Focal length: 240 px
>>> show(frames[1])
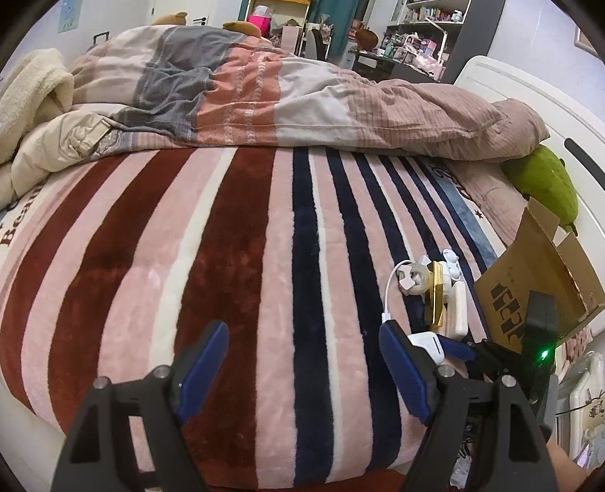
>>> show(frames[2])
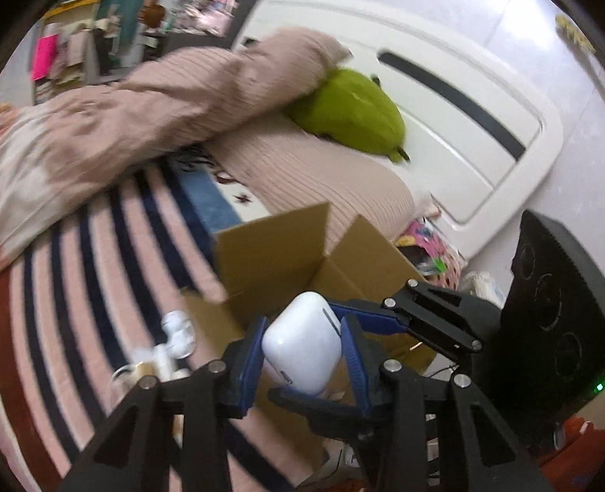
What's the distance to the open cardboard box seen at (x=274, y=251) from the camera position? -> 22.4 centimetres
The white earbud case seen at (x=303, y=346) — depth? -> 10.2 centimetres
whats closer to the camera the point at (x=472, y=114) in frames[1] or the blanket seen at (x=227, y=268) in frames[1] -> The blanket seen at (x=227, y=268) in frames[1]
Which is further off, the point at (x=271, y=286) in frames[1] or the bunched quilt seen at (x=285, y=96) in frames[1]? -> The bunched quilt seen at (x=285, y=96) in frames[1]
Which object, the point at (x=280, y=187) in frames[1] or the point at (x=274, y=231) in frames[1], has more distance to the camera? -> The point at (x=280, y=187) in frames[1]
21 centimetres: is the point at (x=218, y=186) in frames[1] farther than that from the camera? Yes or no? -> Yes
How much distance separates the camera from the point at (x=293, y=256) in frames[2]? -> 24.8 centimetres
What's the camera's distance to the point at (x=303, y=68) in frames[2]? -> 42.8 centimetres
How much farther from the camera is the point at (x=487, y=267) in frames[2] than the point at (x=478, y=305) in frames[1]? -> 33.9 centimetres
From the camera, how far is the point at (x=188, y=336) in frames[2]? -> 25.2 centimetres
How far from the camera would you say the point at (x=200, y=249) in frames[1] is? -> 24.3 centimetres
